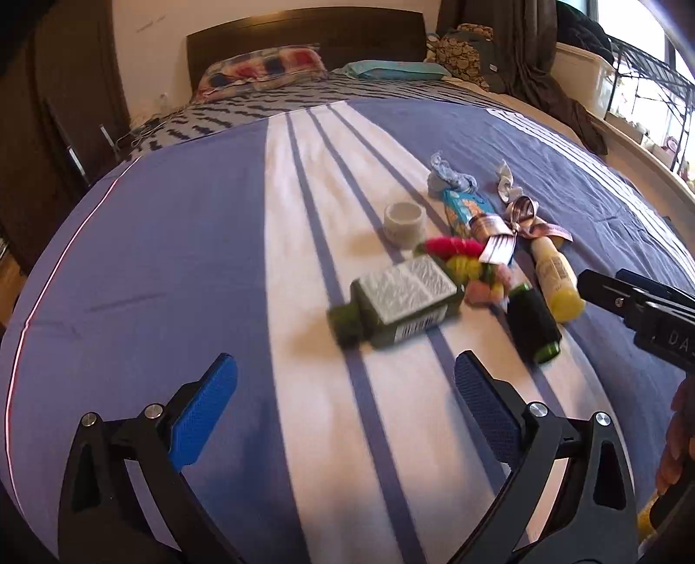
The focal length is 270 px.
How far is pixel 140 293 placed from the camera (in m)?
0.180

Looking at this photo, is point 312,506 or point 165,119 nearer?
point 312,506

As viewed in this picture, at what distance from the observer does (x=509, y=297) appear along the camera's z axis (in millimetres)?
147

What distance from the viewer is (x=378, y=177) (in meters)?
0.278

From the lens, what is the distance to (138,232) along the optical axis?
245 millimetres

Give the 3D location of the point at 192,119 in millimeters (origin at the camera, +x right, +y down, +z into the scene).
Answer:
(-587, -600, 743)

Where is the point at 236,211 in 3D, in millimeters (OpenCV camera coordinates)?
(-115, -70, 252)

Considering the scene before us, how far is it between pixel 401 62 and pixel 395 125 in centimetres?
105.3

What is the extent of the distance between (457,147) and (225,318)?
378 millimetres

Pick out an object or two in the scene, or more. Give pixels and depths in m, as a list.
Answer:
- blue snack wrapper (463,211): 0.196 m
- black spool (533,323): 0.128 m
- dark green bottle (398,302): 0.137 m
- metallic ribbon (517,221): 0.194 m
- striped bedspread (174,269): 0.198 m
- small white cup (405,224): 0.184 m

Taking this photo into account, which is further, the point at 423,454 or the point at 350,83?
the point at 350,83

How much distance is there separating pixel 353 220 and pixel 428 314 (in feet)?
0.396

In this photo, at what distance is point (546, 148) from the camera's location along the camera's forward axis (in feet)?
1.409

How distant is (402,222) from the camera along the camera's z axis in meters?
0.184

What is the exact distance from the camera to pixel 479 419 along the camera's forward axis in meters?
0.081

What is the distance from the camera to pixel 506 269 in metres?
0.146

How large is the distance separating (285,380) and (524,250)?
8.21 inches

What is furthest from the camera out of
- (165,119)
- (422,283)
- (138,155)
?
(165,119)
